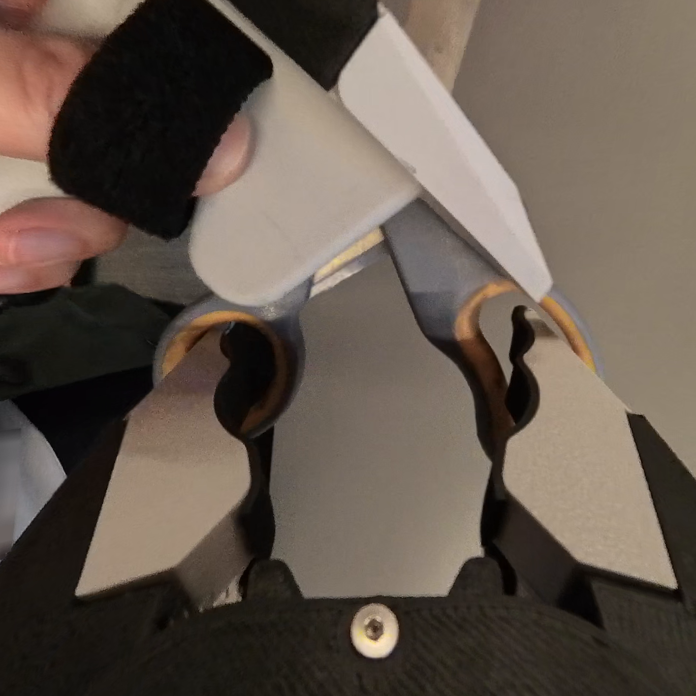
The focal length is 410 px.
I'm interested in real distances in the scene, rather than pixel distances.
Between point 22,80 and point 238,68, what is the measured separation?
0.033m

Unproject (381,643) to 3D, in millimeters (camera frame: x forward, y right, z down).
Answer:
(52, 5, 38)

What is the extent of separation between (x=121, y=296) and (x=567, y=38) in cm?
34.4

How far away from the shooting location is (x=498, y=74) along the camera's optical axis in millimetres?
262

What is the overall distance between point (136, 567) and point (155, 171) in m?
0.064

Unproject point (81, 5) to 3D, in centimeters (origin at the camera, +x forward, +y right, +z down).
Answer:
(7.7, -4.6, -6.1)

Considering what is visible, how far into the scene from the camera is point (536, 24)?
25.6cm

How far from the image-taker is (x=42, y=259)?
4.03 inches

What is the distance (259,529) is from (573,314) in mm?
94

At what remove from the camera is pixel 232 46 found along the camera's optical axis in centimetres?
7.0

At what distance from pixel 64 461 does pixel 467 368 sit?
10.87 inches

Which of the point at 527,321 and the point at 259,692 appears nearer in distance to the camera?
the point at 259,692

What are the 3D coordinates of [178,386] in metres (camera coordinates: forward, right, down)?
(0.101, -0.039, 0.009)

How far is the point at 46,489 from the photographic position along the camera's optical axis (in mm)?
257

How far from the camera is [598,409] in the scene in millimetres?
85

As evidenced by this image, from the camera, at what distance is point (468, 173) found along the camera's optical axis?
0.077 m

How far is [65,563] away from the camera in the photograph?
6.6 centimetres

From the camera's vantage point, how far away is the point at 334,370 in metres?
0.293

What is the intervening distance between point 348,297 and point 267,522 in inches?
8.87
